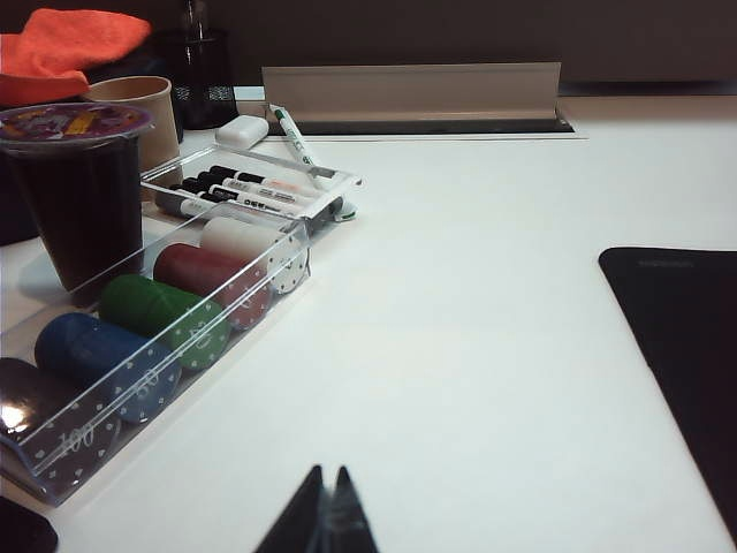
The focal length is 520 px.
Q1. The table at pixel [461, 347] and the point at [569, 42]: which of them is farther from the lens? (Use "NOT_FOUND" if it's out of view.)
A1. The point at [569, 42], it's more distant.

Q2. How far does the point at [152, 328] lie from the point of view of this shot?
A2. I'd estimate 27.8 cm.

